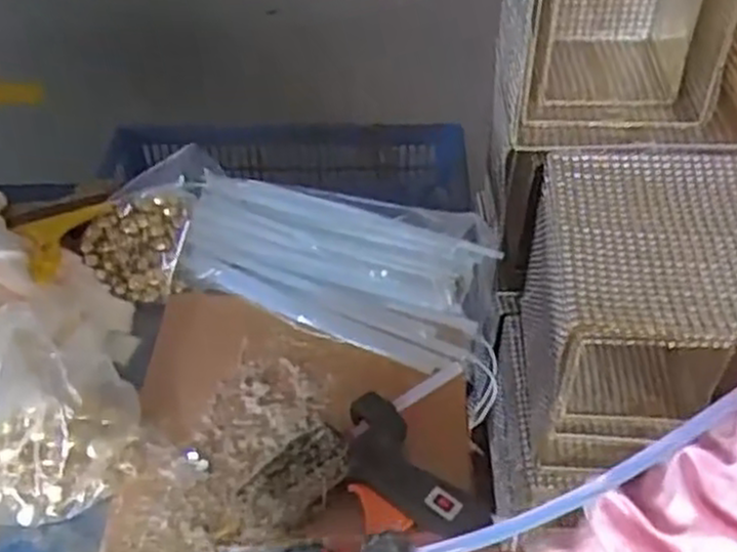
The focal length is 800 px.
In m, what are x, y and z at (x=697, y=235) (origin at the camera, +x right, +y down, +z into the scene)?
(0.346, -0.043, 0.852)

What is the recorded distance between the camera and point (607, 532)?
1.268 feet

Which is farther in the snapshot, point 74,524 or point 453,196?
point 453,196

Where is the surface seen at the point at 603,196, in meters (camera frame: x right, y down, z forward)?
(0.260, -0.089, 0.895)

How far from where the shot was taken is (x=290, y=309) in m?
0.854

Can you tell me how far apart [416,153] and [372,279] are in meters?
0.980

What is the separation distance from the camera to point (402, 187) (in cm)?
183.1

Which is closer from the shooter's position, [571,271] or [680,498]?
[680,498]

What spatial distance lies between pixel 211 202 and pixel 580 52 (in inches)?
24.45

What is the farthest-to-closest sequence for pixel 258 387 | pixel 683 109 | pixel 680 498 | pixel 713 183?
1. pixel 683 109
2. pixel 713 183
3. pixel 258 387
4. pixel 680 498

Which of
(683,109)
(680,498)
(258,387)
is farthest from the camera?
(683,109)

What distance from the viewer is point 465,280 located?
3.019ft

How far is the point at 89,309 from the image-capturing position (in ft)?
2.647

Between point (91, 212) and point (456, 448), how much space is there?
0.500m

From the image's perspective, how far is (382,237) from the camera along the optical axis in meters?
0.908

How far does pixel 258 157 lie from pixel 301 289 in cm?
91.0

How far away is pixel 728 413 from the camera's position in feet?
1.312

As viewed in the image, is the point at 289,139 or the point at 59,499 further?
the point at 289,139

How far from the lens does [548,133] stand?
0.978 metres

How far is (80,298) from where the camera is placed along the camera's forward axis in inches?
31.77

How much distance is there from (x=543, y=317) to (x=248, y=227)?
0.390m

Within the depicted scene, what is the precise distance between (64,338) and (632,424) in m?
0.661

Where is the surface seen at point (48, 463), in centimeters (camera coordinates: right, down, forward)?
(-28.0, 16.4, 69.6)
